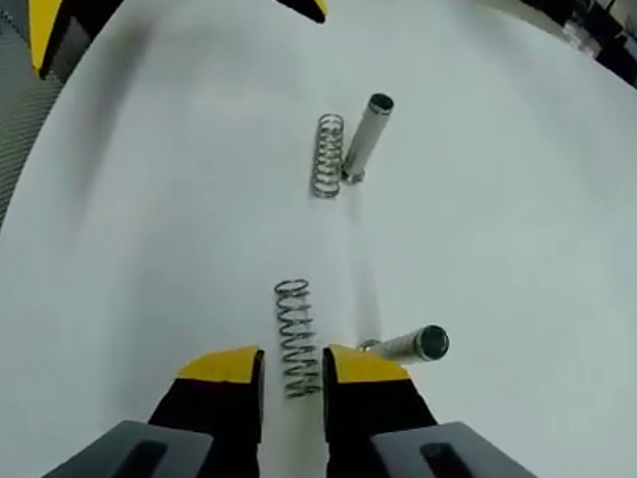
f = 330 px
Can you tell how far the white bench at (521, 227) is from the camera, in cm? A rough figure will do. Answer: 20 cm.
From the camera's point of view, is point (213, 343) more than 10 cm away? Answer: Yes.
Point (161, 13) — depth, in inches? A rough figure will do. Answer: 9 in.
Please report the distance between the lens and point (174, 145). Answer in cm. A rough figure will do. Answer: 17 cm.
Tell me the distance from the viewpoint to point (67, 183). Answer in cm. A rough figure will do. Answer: 15 cm.
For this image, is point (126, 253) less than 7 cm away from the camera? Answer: No.
